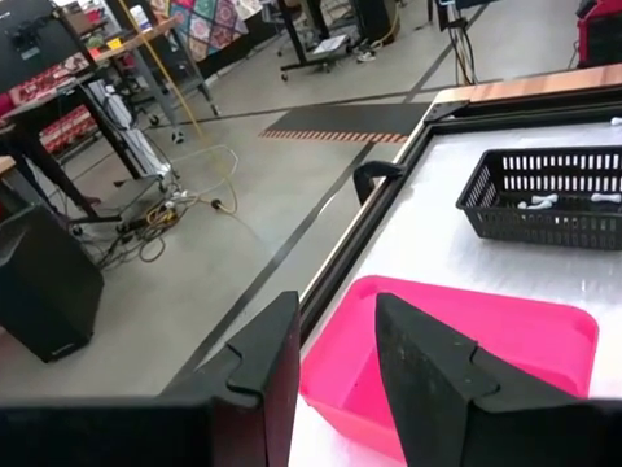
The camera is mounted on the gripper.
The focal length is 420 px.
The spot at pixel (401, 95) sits 3.04 m from the camera.
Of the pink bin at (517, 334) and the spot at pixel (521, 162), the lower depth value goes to the pink bin at (517, 334).
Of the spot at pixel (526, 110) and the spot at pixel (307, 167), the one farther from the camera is the spot at pixel (307, 167).
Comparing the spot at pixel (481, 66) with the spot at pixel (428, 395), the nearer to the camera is the spot at pixel (428, 395).
